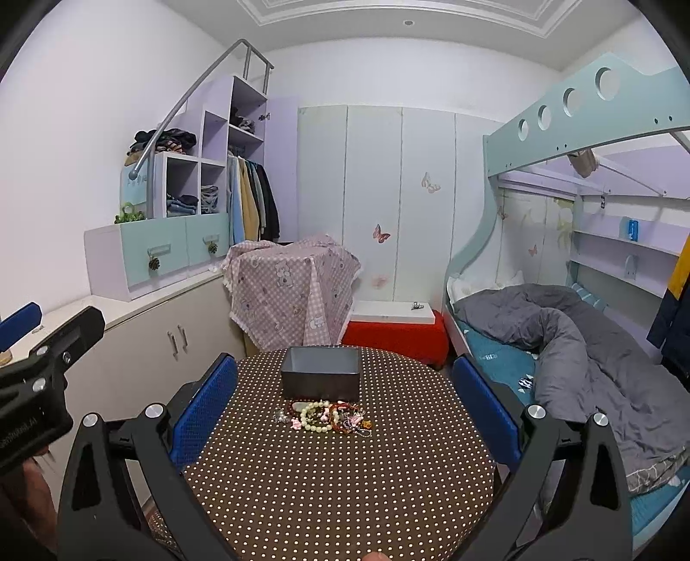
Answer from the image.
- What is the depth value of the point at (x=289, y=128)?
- 1.67 m or so.
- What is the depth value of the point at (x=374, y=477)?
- 0.29 m or so.
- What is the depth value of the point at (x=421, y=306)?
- 1.80 m or so.
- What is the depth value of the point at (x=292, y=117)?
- 1.65 m or so.
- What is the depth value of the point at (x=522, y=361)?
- 0.98 m or so.
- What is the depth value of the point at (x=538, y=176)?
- 1.47 m or so.
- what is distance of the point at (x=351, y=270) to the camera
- Approximately 1.73 m.
